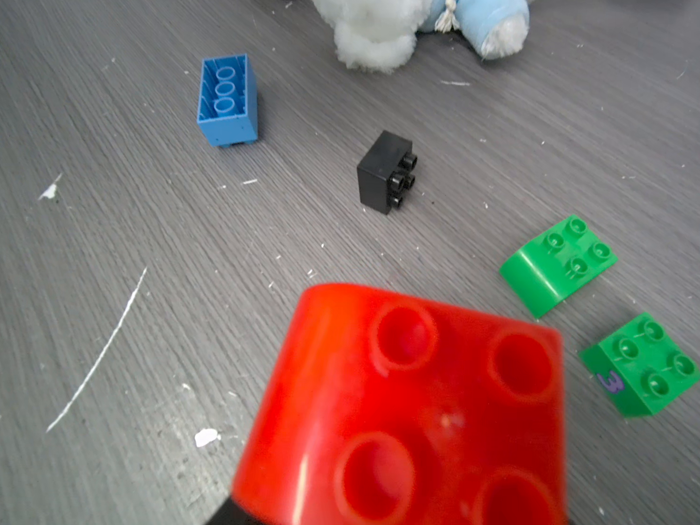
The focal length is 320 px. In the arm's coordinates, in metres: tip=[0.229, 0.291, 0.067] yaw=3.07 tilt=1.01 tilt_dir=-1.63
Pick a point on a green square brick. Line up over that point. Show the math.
Green square brick: pixel (567, 257)
Spot straight below the gripper: (399, 442)
Offset right in the image ≈ 0.086 m
Offset up in the image ≈ 0.076 m
Image right, in the arm's axes = (cos(yaw), sin(yaw)) = (cos(3.07), sin(3.07)) = (-0.997, 0.072)
Image up, in the arm's axes = (-sin(yaw), cos(yaw)) = (-0.072, -0.997)
Move = offset right × image right + offset up × image up = 0.086 × (-0.997, 0.072) + 0.076 × (-0.072, -0.997) = (-0.091, -0.070) m
Target = tip + move = (0.229, 0.291) + (-0.091, -0.070) = (0.138, 0.221) m
Distance to move = √((-0.091)² + (-0.070)²) = 0.115 m
Lined up already (within 0.02 m)? 0.115 ≥ 0.02, so no
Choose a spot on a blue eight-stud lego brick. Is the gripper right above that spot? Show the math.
Blue eight-stud lego brick: pixel (226, 111)
Spot straight below the gripper: (399, 442)
Offset right in the image ≈ -0.113 m
Offset up in the image ≈ 0.176 m
Image right, in the arm's axes = (cos(yaw), sin(yaw)) = (cos(3.07), sin(3.07)) = (-0.997, 0.072)
Image up, in the arm's axes = (-sin(yaw), cos(yaw)) = (-0.072, -0.997)
Move = offset right × image right + offset up × image up = -0.113 × (-0.997, 0.072) + 0.176 × (-0.072, -0.997) = (0.100, -0.184) m
Target = tip + move = (0.229, 0.291) + (0.100, -0.184) = (0.329, 0.107) m
Distance to move = √(0.100² + (-0.184)²) = 0.209 m
Lined up (within 0.02 m)? 0.209 ≥ 0.02, so no
